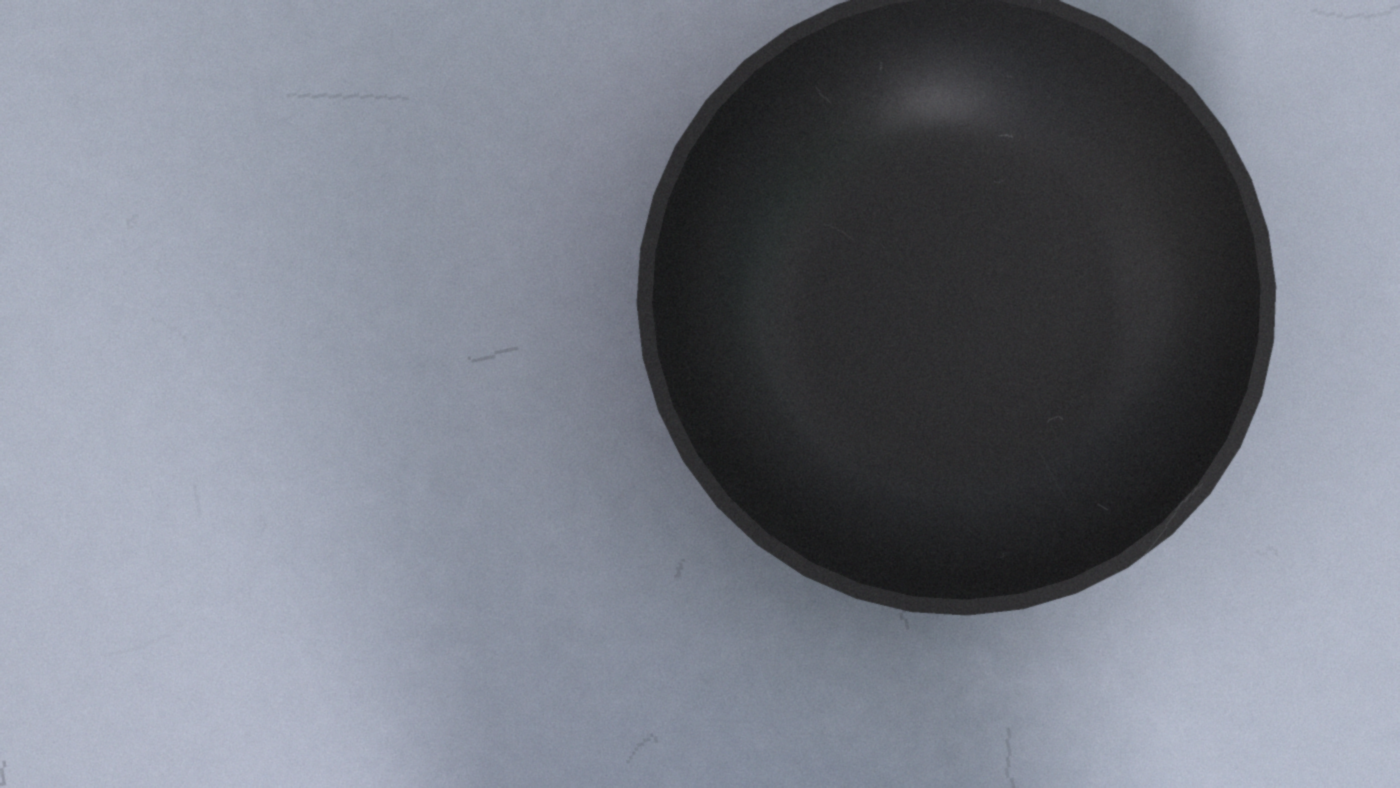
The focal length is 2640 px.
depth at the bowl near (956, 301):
0.529m
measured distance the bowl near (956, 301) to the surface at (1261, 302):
0.061m
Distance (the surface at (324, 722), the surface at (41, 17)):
0.155m
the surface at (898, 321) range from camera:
0.529m
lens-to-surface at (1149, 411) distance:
0.519m
